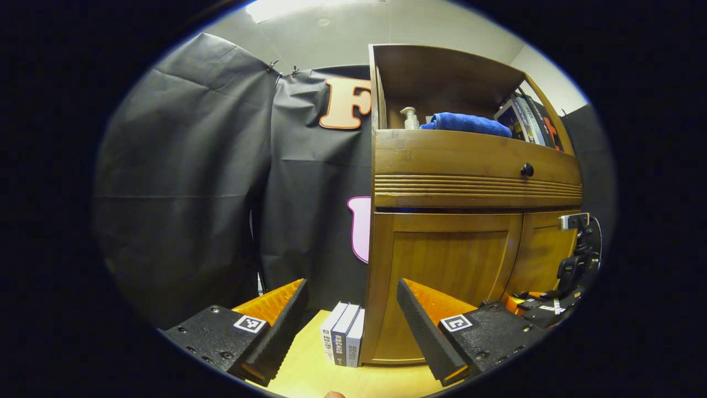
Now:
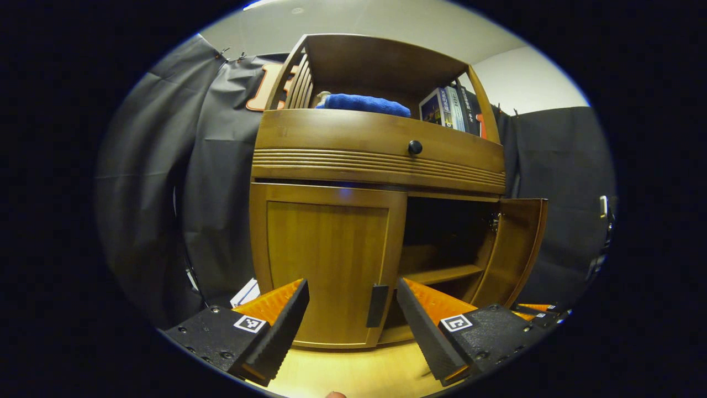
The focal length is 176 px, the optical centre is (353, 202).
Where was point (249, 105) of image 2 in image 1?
[323, 122]
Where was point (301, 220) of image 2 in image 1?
[431, 250]
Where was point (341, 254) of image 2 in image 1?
[462, 280]
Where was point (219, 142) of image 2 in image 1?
[298, 162]
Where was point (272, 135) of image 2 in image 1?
[394, 159]
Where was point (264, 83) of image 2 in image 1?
[333, 98]
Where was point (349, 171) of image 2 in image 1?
[478, 197]
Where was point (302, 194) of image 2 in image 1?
[435, 223]
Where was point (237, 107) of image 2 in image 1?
[310, 124]
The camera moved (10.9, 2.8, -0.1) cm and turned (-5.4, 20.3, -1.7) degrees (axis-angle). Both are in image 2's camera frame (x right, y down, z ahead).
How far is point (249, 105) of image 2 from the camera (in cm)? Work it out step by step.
In image 1: (323, 122)
Lens distortion: too large to triangulate
Estimated depth ≈ 53.6 cm
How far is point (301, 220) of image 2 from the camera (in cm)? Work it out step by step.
In image 1: (431, 250)
Lens distortion: too large to triangulate
Estimated depth ≈ 27.7 cm
